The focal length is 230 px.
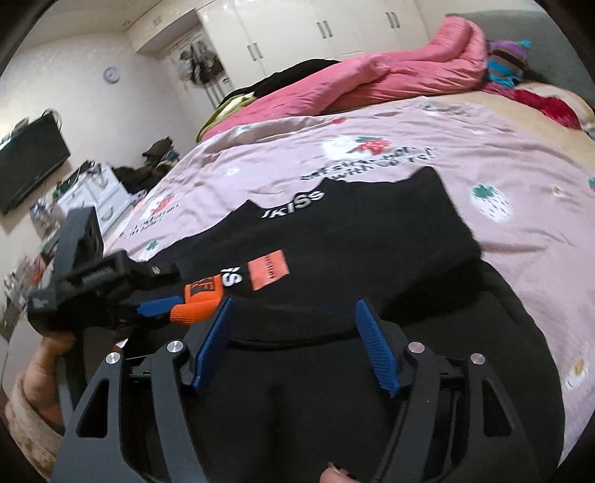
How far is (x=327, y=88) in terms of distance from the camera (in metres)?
0.687

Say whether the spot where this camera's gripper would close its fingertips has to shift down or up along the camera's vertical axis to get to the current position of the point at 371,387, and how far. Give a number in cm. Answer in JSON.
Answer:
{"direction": "down", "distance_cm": 5.8}

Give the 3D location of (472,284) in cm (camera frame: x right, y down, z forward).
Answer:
(14.2, 3.3, 14.1)

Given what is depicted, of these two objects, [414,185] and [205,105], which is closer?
[414,185]

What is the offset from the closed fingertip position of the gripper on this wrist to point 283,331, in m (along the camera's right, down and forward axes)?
(-0.011, 0.035, 0.048)

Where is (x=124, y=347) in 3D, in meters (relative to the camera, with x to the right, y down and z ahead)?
(-0.211, 0.127, 0.200)

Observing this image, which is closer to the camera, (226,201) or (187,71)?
(226,201)

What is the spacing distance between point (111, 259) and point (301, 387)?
0.160 m

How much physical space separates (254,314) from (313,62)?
118.3 centimetres

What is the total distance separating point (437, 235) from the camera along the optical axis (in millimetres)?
186

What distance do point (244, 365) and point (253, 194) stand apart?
32.2 cm

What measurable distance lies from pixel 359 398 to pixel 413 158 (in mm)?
353

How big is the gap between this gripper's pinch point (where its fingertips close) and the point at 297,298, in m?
0.072

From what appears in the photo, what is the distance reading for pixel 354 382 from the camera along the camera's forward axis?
0.129 metres

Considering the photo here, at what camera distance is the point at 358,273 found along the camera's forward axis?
0.199m

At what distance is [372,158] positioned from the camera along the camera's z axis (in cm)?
37.0

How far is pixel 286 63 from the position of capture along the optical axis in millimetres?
1923

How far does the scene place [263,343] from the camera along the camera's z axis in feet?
0.574

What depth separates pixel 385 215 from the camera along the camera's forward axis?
237 millimetres

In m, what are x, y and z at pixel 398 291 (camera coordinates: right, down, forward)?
(0.082, 0.038, 0.166)

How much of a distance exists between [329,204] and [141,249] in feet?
1.370

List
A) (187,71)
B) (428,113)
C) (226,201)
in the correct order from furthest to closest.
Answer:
(187,71), (428,113), (226,201)

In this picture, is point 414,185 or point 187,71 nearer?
point 414,185

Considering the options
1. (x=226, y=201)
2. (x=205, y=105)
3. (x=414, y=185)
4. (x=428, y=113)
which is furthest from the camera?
(x=205, y=105)

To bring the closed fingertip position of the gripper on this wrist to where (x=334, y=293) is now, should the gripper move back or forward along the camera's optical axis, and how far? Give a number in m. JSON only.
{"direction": "forward", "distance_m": 0.062}

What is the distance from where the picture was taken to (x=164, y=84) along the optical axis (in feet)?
7.323

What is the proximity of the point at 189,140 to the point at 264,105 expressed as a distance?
2580mm
